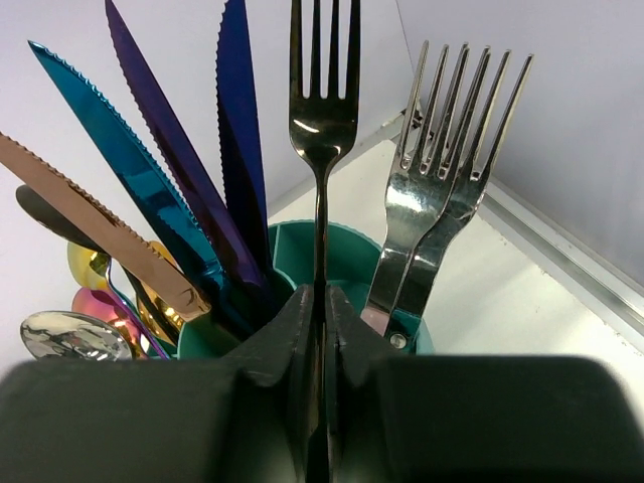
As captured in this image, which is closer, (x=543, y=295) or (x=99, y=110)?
(x=99, y=110)

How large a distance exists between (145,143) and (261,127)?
9.7cm

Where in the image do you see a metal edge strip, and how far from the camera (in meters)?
(564, 252), 0.271 meters

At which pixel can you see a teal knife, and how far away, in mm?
(132, 171), 156 mm

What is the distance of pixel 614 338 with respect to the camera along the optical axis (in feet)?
0.713

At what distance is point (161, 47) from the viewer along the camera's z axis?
0.283 metres

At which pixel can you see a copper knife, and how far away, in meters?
(90, 216), 0.159 meters

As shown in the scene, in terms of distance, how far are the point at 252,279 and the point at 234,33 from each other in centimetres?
9.6

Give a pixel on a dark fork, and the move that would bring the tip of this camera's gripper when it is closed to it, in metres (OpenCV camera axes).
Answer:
(322, 121), offset (0.001, -0.063, -0.009)

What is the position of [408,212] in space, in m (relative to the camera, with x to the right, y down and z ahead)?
(0.034, -0.010, 0.151)

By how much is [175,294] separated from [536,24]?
23.6 cm

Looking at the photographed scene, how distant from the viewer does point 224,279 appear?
17.8 centimetres

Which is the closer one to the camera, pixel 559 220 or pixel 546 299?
pixel 546 299

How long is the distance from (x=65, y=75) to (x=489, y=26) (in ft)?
0.785

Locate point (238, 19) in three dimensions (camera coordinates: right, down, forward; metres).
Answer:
(-0.025, -0.070, 0.124)

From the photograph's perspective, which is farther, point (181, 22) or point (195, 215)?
point (181, 22)

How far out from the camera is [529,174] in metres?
0.301

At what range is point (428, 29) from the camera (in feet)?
1.021

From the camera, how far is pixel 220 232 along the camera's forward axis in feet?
0.529

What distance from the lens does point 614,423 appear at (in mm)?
30

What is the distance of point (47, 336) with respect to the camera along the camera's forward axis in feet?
0.597

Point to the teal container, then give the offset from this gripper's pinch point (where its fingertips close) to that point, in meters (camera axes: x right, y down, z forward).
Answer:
[355, 252], offset (0.020, -0.014, 0.068)
